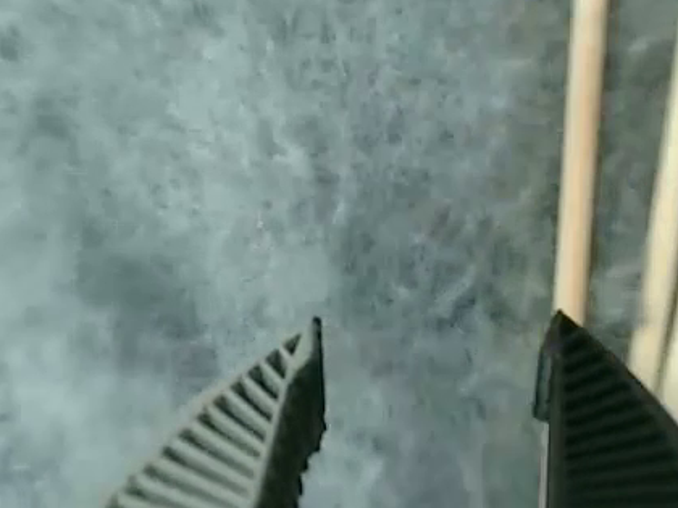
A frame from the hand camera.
Any idea how far the surface at (320, 163) is from the surface at (168, 292)? Use centimetres. -> 4.0 cm
Please tell me whether the surface at (617, 494) or the surface at (37, 166) is farther from the camera. -> The surface at (37, 166)
Find the depth of the surface at (188, 260). Use centimetres. -> 14.9 cm
checking depth order, the surface at (150, 495) or the surface at (168, 292) nearer the camera? -> The surface at (150, 495)
How far away from the viewer does the surface at (320, 163) sit? Use centimetres. -> 14.3 cm
How far does the surface at (188, 260) sit from the surface at (37, 166)? Use centimetres. -> 3.4 cm
What's the distance from my viewpoint to the surface at (262, 276)? Use centimetres. -> 14.8 cm
